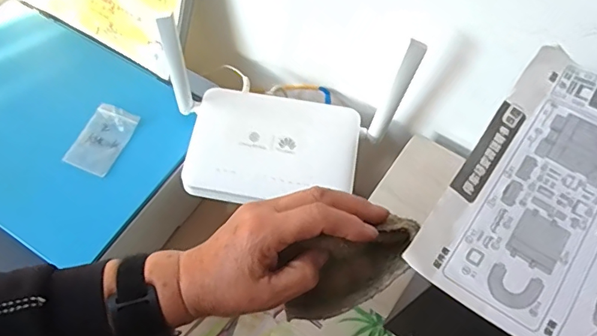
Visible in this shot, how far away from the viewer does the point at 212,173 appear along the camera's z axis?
20.95 inches

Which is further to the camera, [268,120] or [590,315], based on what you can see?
[268,120]

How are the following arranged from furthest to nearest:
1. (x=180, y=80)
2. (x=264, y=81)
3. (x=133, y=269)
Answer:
1. (x=264, y=81)
2. (x=180, y=80)
3. (x=133, y=269)

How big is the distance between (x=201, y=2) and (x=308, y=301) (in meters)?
0.411

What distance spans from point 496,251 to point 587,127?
0.391 feet

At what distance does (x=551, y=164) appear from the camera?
34.3 cm

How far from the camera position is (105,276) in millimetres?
323

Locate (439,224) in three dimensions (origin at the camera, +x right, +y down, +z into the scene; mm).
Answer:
(85, 36, 310)

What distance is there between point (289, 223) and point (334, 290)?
8.2 centimetres

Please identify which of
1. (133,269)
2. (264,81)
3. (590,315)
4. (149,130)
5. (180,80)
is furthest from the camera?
(264,81)

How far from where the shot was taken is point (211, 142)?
539 millimetres

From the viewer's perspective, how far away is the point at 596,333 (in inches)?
11.27

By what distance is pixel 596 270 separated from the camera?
307 mm

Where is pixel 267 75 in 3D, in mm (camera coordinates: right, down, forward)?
(-44, -123, 656)

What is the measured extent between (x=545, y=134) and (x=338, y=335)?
387 millimetres

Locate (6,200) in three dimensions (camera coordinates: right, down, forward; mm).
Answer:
(-386, 41, 589)

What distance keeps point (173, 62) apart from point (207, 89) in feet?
0.273

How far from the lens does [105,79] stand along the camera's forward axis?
619 millimetres

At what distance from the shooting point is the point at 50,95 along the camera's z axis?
603 millimetres

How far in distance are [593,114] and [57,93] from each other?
572 millimetres

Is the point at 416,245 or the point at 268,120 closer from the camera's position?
the point at 416,245

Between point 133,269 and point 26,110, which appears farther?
point 26,110

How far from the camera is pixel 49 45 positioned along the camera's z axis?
0.624m
